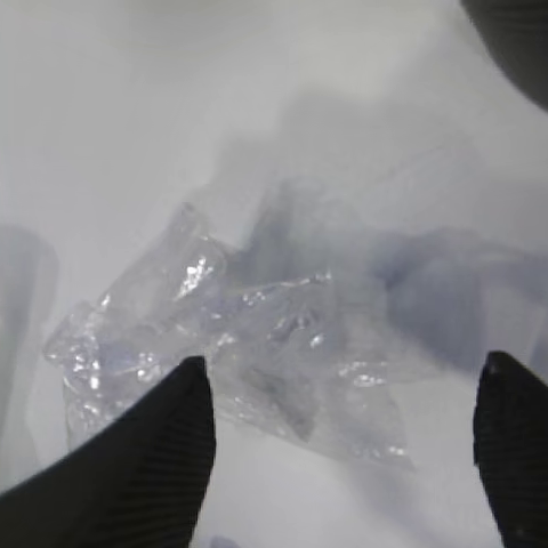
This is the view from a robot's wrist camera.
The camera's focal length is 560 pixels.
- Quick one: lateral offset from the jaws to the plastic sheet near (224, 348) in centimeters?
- Approximately 3.2 cm to the left.
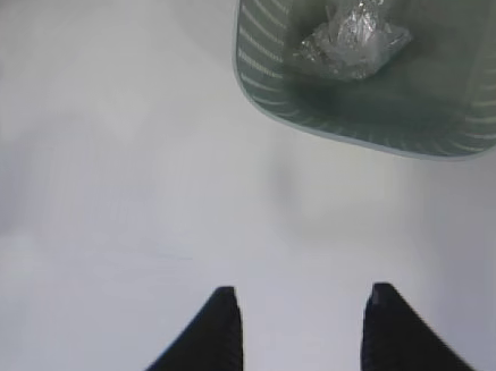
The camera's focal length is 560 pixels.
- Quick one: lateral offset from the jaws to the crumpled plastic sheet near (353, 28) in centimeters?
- Approximately 3.7 cm to the right.
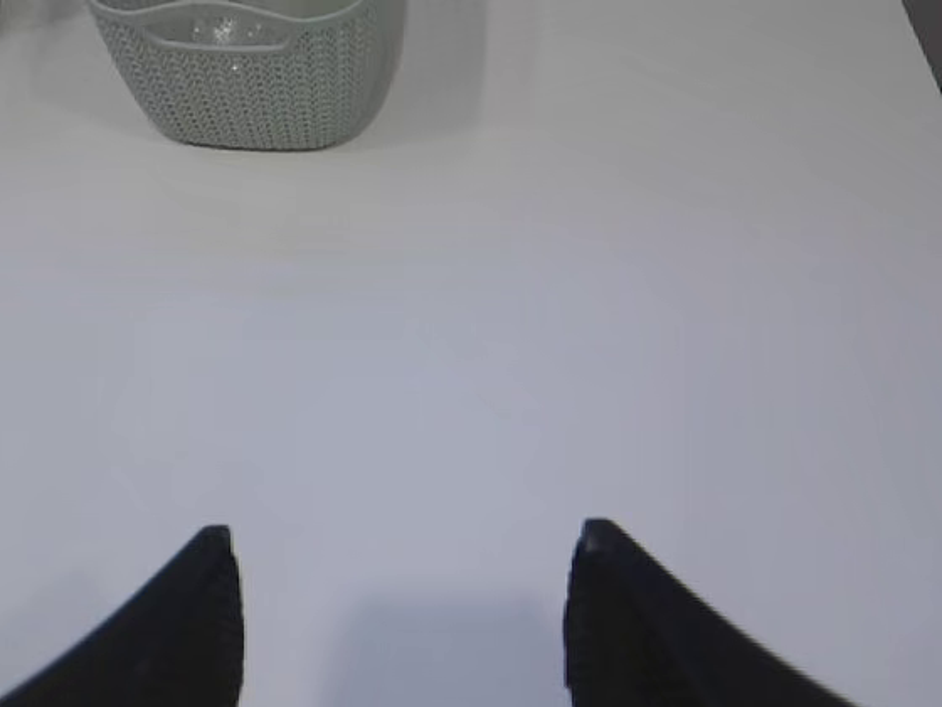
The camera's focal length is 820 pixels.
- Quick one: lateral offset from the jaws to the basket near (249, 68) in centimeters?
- Approximately 6.8 cm to the left.
